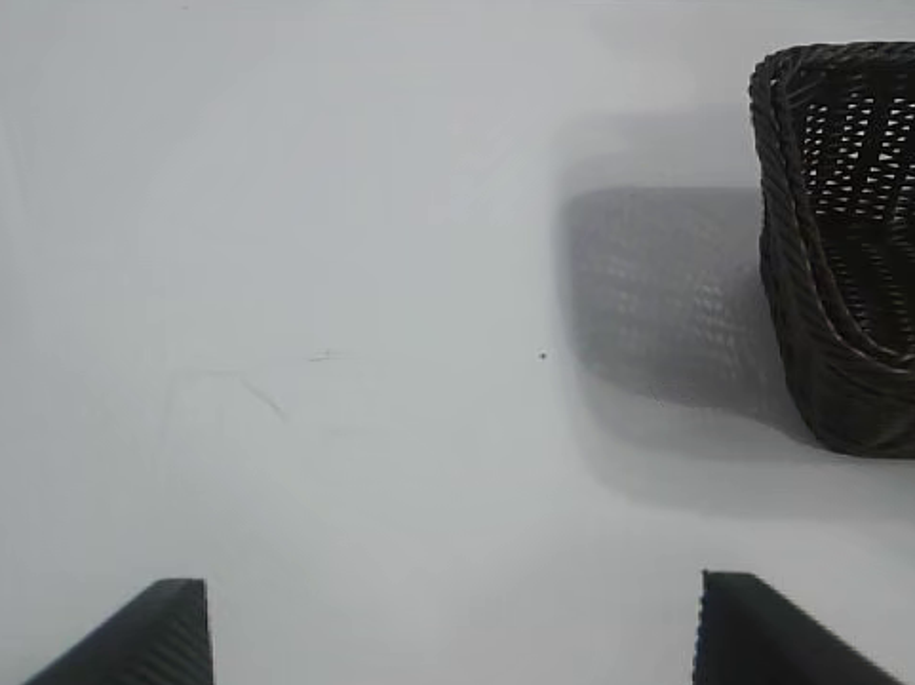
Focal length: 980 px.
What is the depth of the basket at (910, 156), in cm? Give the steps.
True size ≈ 19.4 cm
Opposite edges: (905, 44), (905, 455)
Size in pixels = 455 − 44 = 411 px
Distance from the camera = focal length × true size ÷ size in pixels = 980 × 19.4 ÷ 411 = 46.3 cm
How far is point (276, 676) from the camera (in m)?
0.361
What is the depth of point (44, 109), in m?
0.579
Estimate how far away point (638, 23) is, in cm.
64.7
